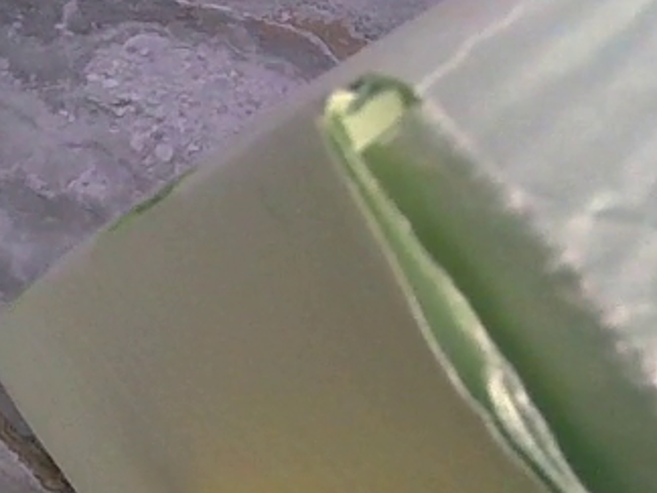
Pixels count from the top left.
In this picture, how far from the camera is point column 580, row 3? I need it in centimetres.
5.3 centimetres.
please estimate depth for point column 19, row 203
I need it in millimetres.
142 millimetres.
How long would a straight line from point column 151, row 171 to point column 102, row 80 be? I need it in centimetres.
2.3 centimetres.
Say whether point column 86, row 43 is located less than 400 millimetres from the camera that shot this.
Yes.
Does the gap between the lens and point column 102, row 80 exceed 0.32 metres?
No.
